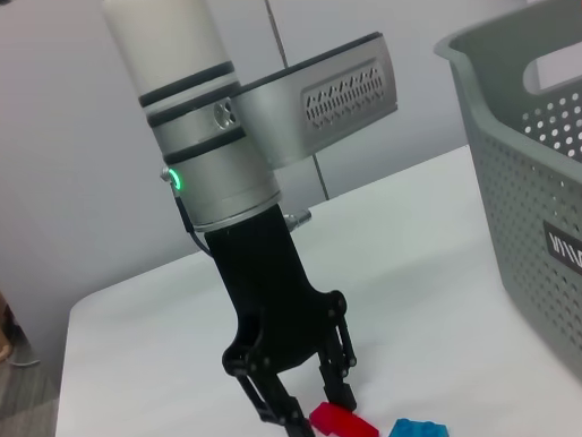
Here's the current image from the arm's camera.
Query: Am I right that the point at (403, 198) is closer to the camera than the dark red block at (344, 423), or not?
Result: nope
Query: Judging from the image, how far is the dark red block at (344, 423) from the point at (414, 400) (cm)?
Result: 5.0 cm
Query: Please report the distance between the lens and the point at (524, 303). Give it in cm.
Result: 47.0 cm
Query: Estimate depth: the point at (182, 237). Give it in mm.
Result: 796 mm
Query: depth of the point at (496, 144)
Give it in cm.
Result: 41.6 cm
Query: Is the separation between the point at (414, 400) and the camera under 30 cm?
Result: nope
